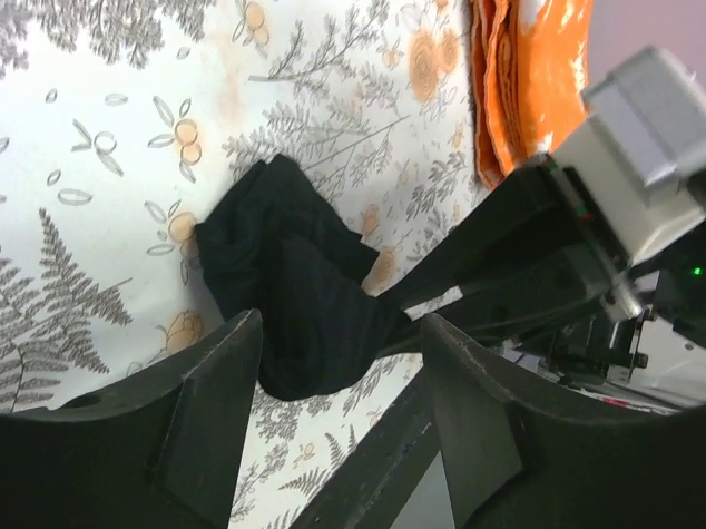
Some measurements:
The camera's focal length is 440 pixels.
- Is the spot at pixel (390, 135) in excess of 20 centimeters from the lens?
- Yep
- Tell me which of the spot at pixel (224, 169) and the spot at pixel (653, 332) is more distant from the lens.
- The spot at pixel (653, 332), by depth.
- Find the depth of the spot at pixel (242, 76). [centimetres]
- I'd say 18.4 centimeters.
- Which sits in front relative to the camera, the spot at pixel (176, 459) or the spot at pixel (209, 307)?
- That would be the spot at pixel (176, 459).
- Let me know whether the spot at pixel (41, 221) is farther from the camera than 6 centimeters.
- Yep
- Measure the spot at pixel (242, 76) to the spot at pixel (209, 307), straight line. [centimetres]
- Somewhere around 10.0 centimeters.
